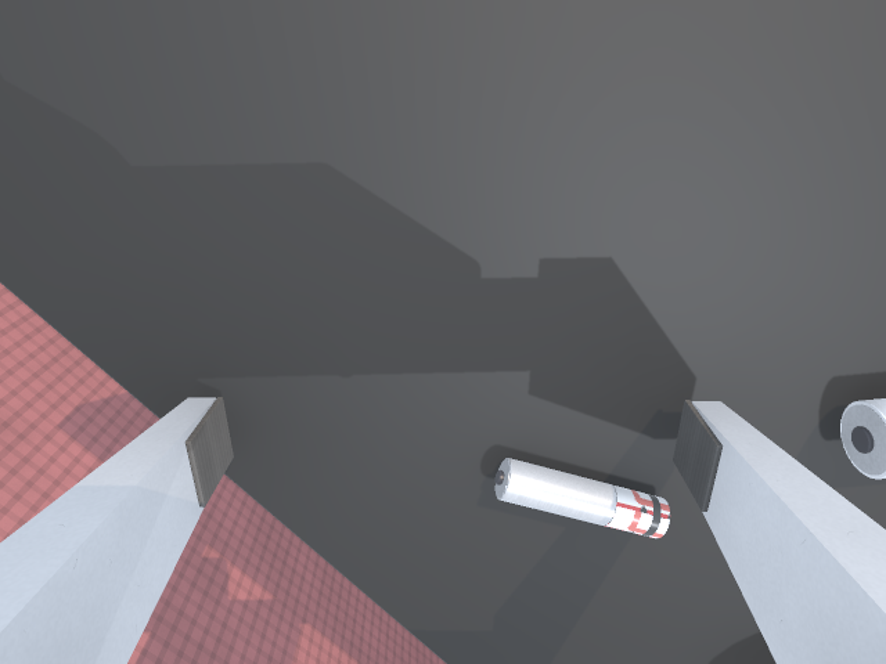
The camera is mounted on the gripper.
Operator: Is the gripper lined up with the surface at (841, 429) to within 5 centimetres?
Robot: no
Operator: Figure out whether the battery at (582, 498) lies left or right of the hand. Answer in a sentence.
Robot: To line up with the battery at (582, 498), the gripper must shift right.
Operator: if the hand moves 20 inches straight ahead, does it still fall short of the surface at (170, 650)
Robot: no
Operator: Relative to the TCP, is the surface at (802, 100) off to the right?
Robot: yes
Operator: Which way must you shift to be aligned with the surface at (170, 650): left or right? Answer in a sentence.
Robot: Relative to my fingers, the surface at (170, 650) is on my left.
